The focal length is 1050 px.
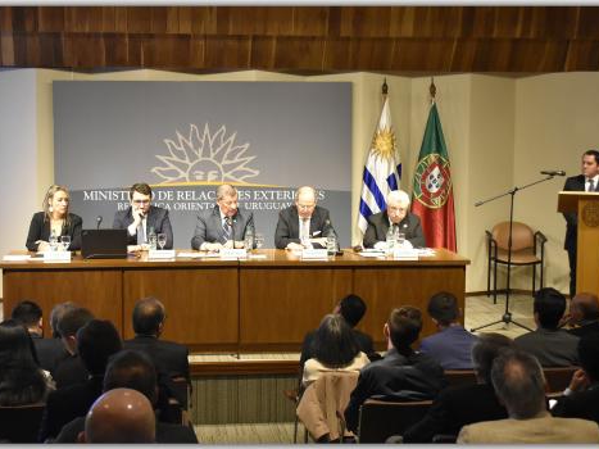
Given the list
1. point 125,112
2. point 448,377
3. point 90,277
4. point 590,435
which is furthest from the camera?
point 125,112

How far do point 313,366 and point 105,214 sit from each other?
4.64m

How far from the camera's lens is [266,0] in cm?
565

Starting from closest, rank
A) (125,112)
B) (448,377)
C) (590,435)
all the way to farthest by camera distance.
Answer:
(590,435) → (448,377) → (125,112)

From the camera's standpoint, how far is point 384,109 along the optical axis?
9.59 metres

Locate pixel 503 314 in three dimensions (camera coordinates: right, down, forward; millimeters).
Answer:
(1700, 754, 8789)

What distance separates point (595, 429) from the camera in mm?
3724

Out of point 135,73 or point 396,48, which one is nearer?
point 396,48

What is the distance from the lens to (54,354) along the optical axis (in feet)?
16.3

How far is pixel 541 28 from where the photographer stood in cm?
740

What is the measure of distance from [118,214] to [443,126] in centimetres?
363

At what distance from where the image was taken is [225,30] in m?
7.37

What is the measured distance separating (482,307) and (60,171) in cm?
393

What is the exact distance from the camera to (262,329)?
676 cm

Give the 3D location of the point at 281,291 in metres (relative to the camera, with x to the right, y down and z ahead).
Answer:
(-0.12, 0.43, 6.75)

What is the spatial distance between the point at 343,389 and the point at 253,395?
1.62 meters

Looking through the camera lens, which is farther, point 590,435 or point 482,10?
point 482,10

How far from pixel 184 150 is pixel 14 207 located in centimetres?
161

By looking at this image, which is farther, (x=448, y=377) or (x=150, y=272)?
(x=150, y=272)

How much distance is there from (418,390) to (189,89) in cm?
531

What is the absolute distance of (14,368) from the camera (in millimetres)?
4206

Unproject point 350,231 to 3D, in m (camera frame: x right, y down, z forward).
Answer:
(0.47, 0.06, 9.60)

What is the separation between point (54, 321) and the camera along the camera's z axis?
5080 millimetres
